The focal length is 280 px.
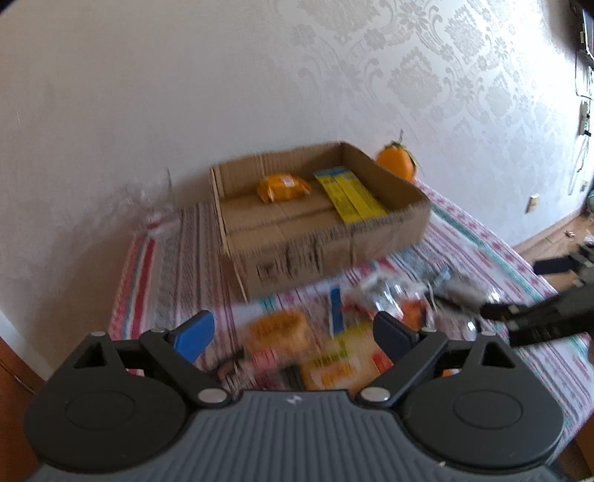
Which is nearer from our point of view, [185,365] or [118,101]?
[185,365]

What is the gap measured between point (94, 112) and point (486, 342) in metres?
0.545

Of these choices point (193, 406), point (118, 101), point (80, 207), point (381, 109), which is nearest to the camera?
point (193, 406)

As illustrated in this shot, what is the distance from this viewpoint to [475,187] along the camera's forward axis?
706mm

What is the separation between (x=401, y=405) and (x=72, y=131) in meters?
0.550

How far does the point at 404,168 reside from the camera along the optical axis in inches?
18.00

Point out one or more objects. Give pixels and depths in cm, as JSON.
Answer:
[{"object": "shared cardboard box", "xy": [319, 237], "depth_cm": 27.3}]

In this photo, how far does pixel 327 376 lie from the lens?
0.199m

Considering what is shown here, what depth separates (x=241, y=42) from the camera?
0.354 metres

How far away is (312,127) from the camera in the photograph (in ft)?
1.570

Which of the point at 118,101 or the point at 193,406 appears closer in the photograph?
the point at 193,406

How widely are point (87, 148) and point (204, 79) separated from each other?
239mm

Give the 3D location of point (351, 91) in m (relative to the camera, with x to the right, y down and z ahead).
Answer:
(0.108, -0.299, 0.456)

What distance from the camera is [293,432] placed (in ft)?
0.158

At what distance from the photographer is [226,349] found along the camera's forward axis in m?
0.253

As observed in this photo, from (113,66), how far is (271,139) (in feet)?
1.041

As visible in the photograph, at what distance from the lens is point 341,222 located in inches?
15.20

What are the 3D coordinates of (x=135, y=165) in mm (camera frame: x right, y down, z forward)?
(-277, -146, 411)
